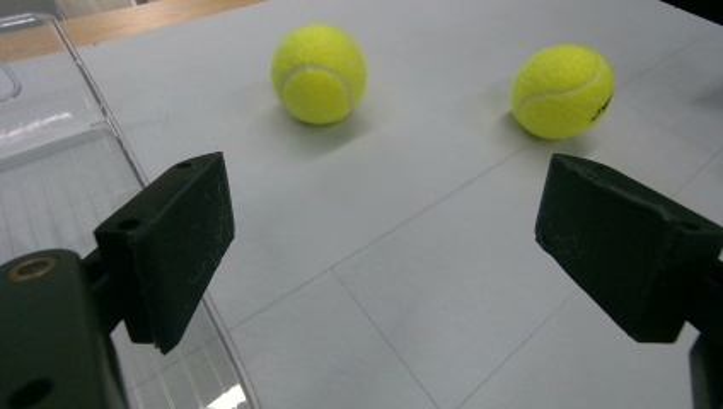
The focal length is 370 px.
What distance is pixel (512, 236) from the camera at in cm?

The range from the camera to pixel (512, 236) is 23.0 cm.

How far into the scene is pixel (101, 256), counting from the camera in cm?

The camera is separated from pixel (101, 256) by 6.6 cm.

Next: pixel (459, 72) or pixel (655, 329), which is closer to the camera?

Comparing how far pixel (459, 72) and pixel (655, 329) are from the camera, the nearer is pixel (655, 329).

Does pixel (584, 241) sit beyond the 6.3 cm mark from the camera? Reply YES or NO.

YES.

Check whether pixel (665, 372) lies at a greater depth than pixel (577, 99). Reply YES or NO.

NO.

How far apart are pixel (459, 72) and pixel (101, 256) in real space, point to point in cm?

Between pixel (459, 72) and pixel (101, 256), the distance is 32.8 cm.

